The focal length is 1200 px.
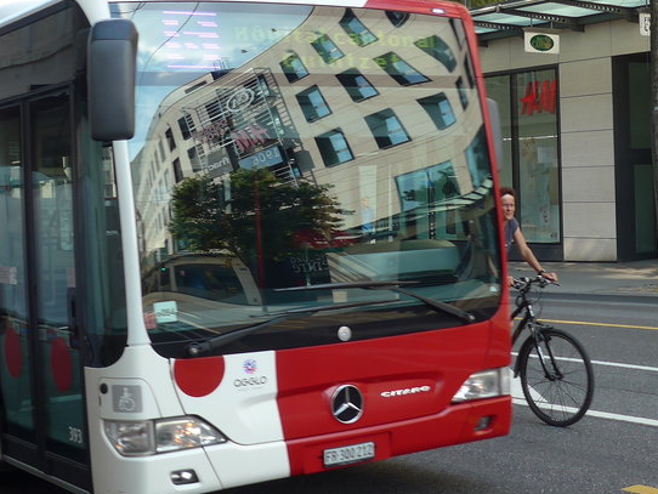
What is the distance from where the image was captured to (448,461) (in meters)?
7.41

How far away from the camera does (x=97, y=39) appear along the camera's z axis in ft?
16.6

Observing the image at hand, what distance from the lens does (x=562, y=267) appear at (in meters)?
25.9

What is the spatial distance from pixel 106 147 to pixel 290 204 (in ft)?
3.01

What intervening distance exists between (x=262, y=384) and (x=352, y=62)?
1669 millimetres

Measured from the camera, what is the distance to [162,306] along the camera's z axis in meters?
5.34

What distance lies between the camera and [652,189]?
27156 mm

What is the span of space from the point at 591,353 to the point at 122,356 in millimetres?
7735

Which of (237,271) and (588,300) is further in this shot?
(588,300)

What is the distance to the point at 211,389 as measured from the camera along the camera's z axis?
545 centimetres

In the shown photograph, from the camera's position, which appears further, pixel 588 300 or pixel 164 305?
pixel 588 300

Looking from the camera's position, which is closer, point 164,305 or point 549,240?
point 164,305

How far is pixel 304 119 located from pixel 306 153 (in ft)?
0.56

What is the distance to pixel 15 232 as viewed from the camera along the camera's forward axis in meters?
6.24

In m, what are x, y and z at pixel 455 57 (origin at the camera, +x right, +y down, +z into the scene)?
(0.68, -1.01, 6.40)

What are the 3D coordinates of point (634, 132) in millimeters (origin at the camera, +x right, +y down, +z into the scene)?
(6688, -2507, 26340)

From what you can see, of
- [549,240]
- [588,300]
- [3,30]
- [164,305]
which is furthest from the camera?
[549,240]

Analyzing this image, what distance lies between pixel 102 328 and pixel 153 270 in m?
0.38

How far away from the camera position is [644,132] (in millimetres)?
26607

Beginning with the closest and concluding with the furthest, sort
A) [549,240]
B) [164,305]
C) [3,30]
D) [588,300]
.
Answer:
1. [164,305]
2. [3,30]
3. [588,300]
4. [549,240]

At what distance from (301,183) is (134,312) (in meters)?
1.03

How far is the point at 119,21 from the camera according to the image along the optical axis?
16.7 feet

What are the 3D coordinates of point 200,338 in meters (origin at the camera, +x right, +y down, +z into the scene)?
(-0.57, 0.41, 5.40)
